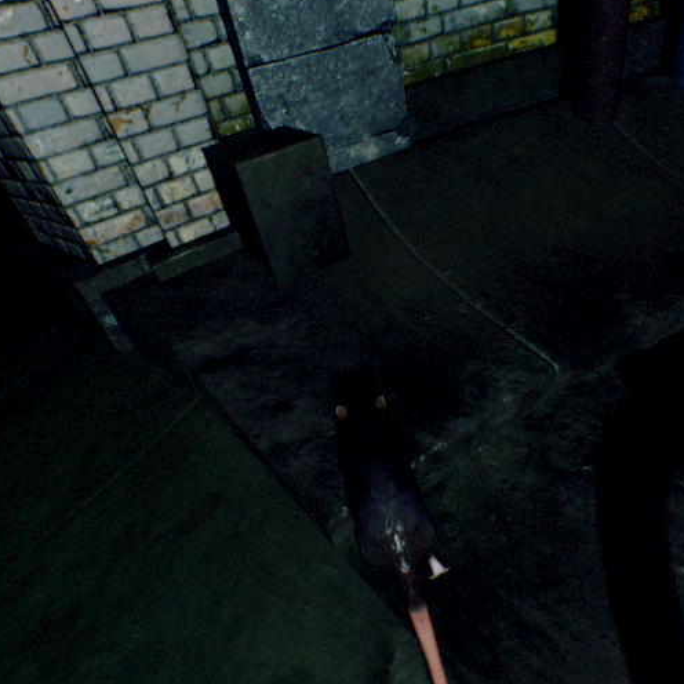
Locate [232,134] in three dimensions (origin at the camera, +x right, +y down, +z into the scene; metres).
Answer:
(-0.48, -0.92, 1.92)

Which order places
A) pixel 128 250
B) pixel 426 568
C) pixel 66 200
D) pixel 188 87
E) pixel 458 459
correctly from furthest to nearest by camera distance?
pixel 128 250 > pixel 66 200 > pixel 188 87 > pixel 458 459 > pixel 426 568

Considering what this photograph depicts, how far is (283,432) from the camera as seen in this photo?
127 cm

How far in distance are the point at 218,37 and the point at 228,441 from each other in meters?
1.58

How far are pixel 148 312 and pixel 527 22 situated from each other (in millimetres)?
2288

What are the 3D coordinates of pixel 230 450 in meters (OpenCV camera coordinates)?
(-0.35, 0.34, 1.45)

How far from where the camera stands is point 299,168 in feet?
5.00

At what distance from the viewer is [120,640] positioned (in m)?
1.13

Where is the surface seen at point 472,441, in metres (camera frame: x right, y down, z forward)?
(0.36, 0.27, 1.20)

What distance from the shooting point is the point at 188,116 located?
5.68 ft

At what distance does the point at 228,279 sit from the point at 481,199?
1.16 m

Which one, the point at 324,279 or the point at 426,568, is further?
the point at 324,279

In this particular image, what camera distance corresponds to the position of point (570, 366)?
1277 millimetres

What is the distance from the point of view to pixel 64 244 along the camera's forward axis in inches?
85.9

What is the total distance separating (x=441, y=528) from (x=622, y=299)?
95cm

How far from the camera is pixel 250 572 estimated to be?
1147 mm

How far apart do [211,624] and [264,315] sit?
3.06 feet

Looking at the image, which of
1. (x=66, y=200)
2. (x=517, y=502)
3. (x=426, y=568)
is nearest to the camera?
(x=426, y=568)

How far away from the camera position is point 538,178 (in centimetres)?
197

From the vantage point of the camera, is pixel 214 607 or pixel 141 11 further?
pixel 141 11

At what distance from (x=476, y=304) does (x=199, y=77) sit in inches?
56.8

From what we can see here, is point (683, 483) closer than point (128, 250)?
Yes

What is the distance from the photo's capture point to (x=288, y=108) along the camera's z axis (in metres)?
1.80
